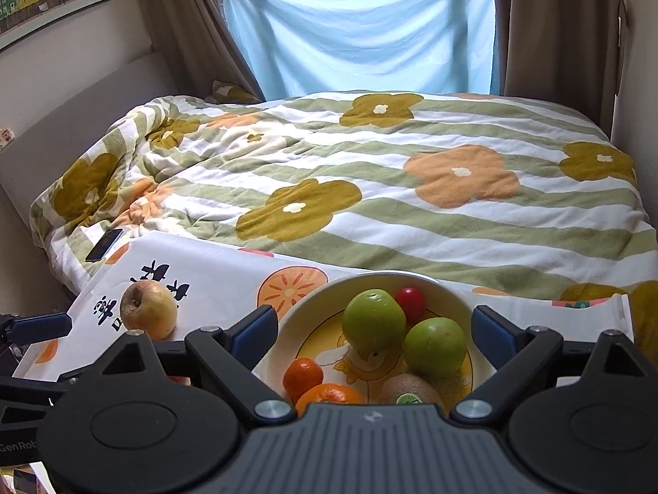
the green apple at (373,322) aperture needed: 0.056 meters
